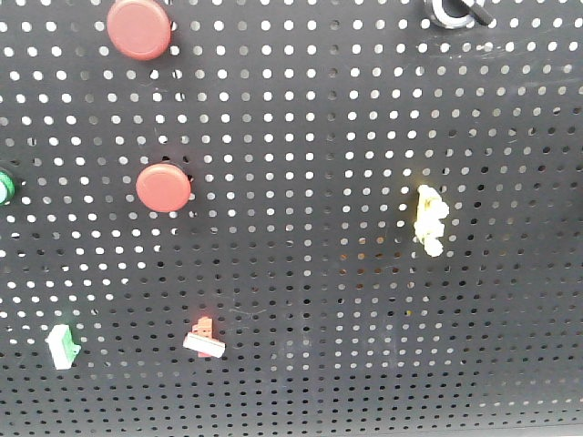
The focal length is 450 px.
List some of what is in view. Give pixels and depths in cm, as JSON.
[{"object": "green round button", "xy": [7, 184], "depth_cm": 33.2}, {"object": "black perforated pegboard panel", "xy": [304, 134], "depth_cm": 34.2}]
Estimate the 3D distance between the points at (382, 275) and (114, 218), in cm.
23.4
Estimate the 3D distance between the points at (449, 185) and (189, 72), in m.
0.22
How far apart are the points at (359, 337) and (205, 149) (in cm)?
23.1
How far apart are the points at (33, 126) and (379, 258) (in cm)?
29.3
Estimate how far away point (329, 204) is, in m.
0.37
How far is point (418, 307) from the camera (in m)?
0.42
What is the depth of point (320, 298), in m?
0.41
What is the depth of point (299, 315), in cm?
41.9
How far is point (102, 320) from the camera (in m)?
0.41
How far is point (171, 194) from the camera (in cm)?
33.0
